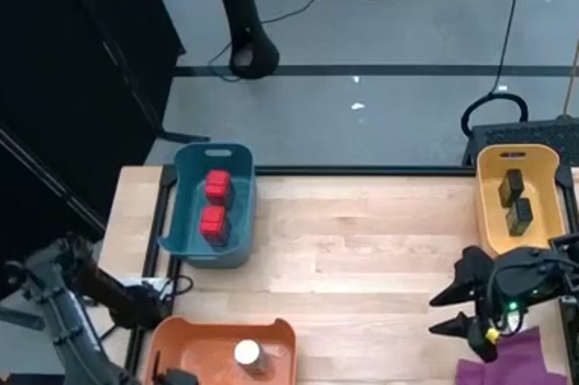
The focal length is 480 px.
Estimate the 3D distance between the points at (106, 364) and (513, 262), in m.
0.495
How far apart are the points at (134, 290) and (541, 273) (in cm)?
71.4
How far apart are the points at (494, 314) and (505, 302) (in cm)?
2.9
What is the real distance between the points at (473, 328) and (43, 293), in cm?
54.8
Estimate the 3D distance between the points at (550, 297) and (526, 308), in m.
0.043
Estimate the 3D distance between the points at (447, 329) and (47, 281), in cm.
53.9
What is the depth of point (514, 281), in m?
0.592
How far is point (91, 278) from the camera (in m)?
0.736
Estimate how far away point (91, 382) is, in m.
0.542
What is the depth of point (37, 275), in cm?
59.8
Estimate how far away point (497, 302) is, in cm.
67.7
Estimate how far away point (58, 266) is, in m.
0.605
